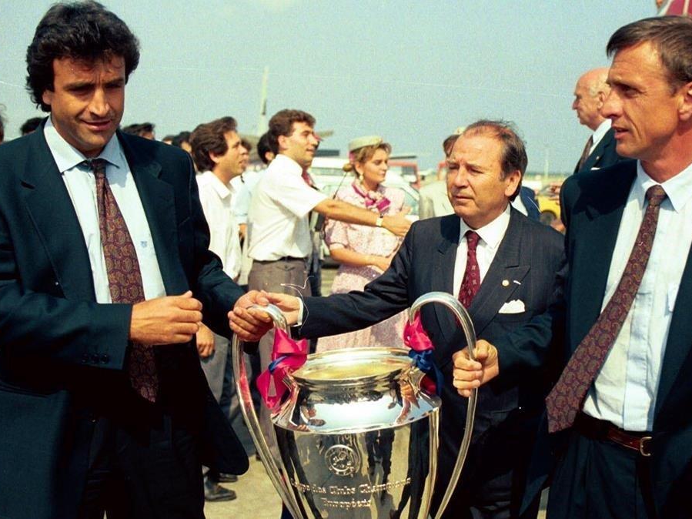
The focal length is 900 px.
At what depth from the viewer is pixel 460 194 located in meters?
3.24

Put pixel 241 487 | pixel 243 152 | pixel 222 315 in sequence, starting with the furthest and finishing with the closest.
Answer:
pixel 243 152
pixel 241 487
pixel 222 315

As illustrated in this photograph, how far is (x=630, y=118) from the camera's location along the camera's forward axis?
7.58 ft

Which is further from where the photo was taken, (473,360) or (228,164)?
(228,164)

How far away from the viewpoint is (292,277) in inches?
229

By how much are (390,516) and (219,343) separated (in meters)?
3.53

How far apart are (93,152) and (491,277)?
140 cm

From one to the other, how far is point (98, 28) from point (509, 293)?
5.18 ft

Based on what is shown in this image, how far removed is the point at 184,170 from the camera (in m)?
2.75

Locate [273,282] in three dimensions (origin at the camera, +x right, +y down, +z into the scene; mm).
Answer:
(-461, 150, 5780)

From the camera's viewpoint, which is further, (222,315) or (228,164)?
(228,164)

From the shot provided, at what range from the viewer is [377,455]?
221 cm

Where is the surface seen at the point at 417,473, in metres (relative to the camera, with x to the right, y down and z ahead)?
(0.18, 0.55, 2.30)

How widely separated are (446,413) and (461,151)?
37.6 inches

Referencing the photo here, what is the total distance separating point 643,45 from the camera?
90.7 inches

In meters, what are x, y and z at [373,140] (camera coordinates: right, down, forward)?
(0.19, -0.82, 6.23)

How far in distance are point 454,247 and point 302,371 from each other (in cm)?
110

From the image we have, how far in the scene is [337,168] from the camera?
2135cm

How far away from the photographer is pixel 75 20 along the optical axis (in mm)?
2402

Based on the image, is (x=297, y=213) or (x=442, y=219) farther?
(x=297, y=213)

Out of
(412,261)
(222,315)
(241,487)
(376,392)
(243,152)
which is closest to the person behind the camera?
(376,392)

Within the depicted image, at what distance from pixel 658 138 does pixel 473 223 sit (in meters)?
1.06

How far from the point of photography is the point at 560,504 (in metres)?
2.44
